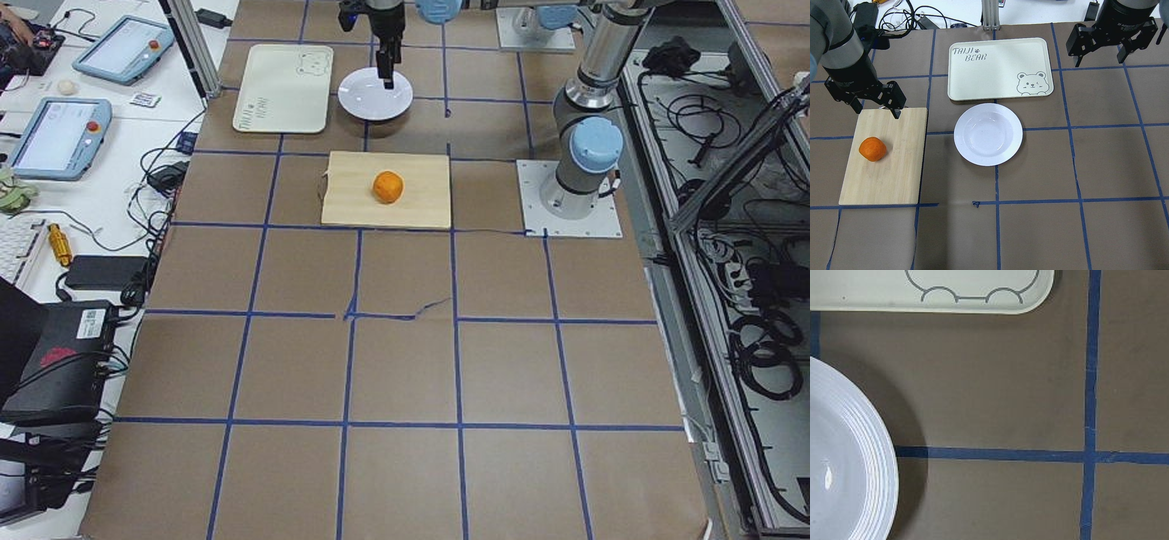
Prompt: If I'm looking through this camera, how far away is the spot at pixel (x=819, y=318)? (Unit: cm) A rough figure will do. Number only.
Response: 50

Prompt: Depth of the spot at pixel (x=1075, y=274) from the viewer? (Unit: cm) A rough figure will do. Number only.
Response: 47

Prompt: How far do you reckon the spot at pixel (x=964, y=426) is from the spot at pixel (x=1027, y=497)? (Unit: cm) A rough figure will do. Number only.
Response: 8

